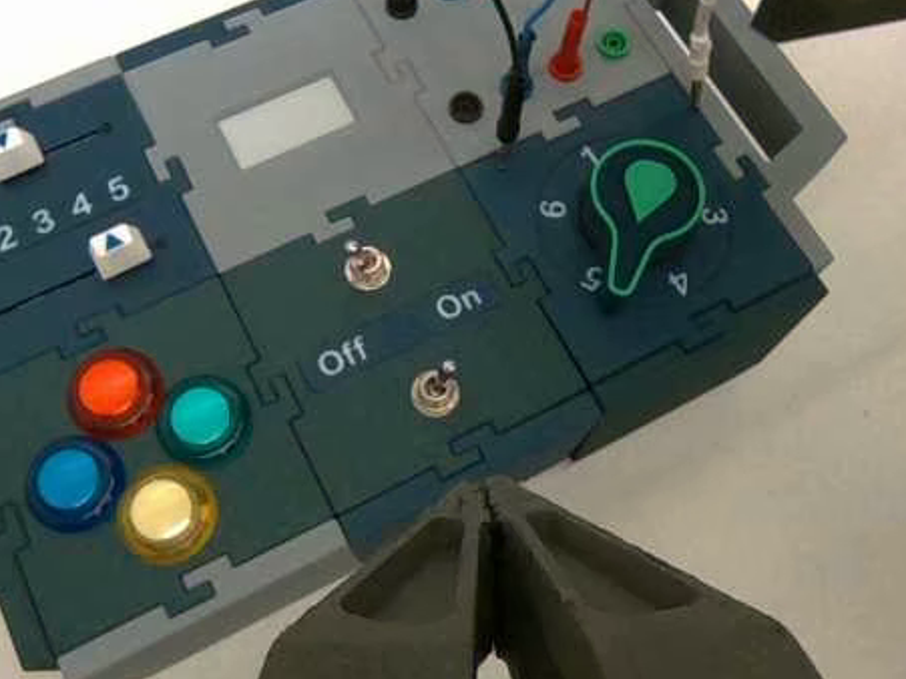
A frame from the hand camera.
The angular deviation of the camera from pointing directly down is 21 degrees.
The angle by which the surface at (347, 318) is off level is 0 degrees.
